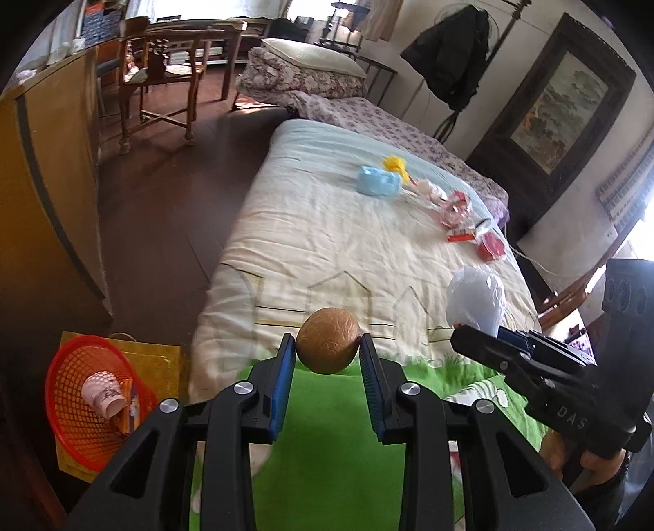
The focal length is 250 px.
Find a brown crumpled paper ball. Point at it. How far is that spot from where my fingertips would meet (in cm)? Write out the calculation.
Where the fingertips would meet: pixel (328, 342), depth ≈ 13.1 cm
Brown crumpled paper ball: pixel (328, 340), depth ≈ 11.2 cm
Ahead = object depth - fingertip depth = 11.2 - 13.1 = -1.9 cm
Right of the fingertips ≈ 0.0 cm
Down from the fingertips ≈ -0.6 cm
Distance = √(ahead² + right² + down²) = √((-1.9)² + 0.0² + (-0.6)²) = 2.0 cm
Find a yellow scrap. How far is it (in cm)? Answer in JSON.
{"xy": [395, 164], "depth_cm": 36.4}
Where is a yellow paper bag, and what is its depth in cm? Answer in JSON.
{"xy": [155, 364], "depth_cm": 41.4}
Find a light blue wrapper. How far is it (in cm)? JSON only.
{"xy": [378, 181], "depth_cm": 32.5}
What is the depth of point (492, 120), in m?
1.10
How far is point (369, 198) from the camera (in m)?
0.33
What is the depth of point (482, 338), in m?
0.13
